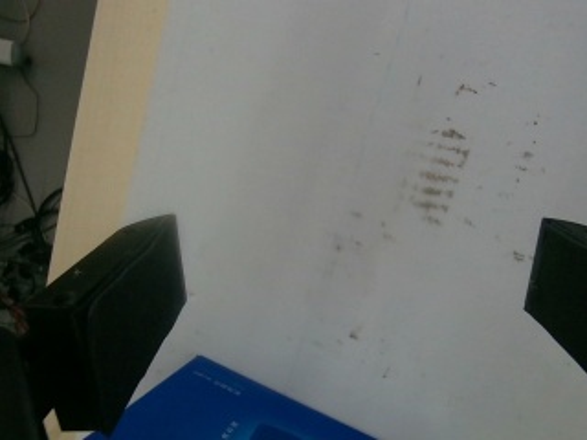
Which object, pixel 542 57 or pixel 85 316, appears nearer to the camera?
pixel 85 316

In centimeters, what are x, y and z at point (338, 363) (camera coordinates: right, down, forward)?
(3.9, 12.4, 34.0)

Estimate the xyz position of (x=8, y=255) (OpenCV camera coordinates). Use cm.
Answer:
(-91.2, 11.5, 132.1)

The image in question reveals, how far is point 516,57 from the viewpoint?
0.893 feet

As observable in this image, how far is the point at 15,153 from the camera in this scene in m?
1.29

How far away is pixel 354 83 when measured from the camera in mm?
310

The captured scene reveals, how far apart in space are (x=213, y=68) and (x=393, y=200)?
0.623 ft

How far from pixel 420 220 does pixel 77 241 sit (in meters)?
0.34

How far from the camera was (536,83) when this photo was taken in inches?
10.63

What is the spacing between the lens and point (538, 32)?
0.874 feet

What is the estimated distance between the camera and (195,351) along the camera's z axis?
384mm

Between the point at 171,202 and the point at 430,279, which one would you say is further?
the point at 171,202

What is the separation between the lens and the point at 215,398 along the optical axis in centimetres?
33.1

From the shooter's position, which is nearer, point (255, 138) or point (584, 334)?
point (584, 334)

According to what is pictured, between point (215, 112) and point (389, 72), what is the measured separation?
151 mm

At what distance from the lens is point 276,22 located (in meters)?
0.32

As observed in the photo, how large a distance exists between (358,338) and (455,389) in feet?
0.28

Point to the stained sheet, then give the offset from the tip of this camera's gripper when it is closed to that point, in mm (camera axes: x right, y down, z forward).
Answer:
[441,175], offset (96, -42, 184)
